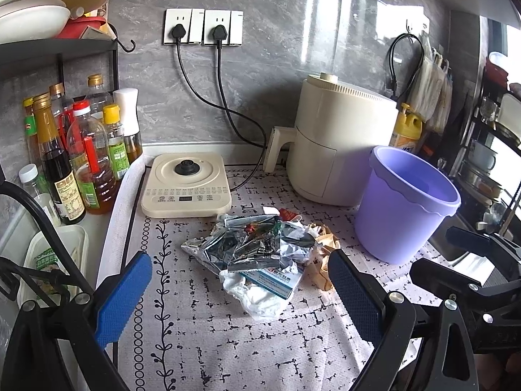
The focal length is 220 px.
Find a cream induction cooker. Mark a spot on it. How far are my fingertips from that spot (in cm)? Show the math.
Where the fingertips would meet: pixel (237, 248), depth ≈ 13.1 cm
Cream induction cooker: pixel (185, 184), depth ≈ 44.5 cm
Ahead = object depth − fingertip depth = 44.5 − 13.1 = 31.4 cm
Right of the fingertips ≈ -10.7 cm
Down from the fingertips ≈ -4.6 cm
Straight-line distance = √(ahead² + right² + down²) = √(31.4² + (-10.7)² + (-4.6)²) = 33.5 cm
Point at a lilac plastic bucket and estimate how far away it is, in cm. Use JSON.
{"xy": [408, 197], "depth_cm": 24.8}
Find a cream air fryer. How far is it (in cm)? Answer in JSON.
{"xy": [342, 119], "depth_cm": 35.5}
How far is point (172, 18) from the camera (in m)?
0.367
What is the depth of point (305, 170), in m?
0.447
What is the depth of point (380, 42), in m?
0.457
